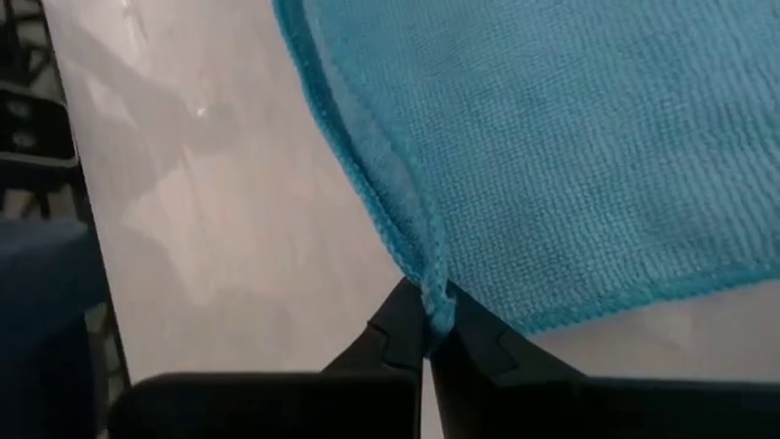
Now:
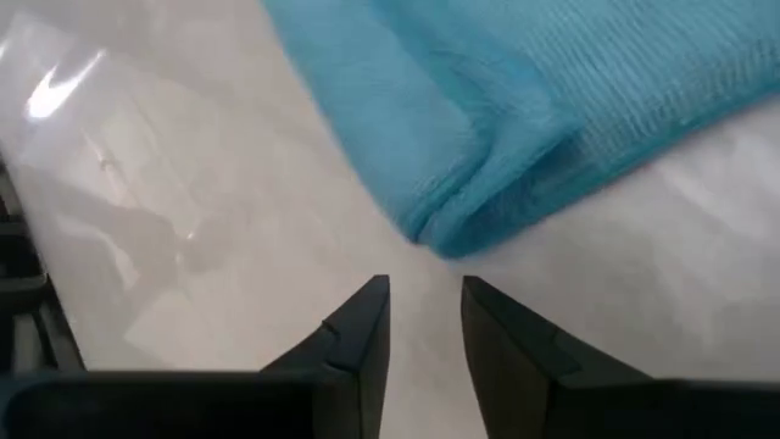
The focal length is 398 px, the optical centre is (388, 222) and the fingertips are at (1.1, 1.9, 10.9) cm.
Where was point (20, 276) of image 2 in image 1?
[57, 157]
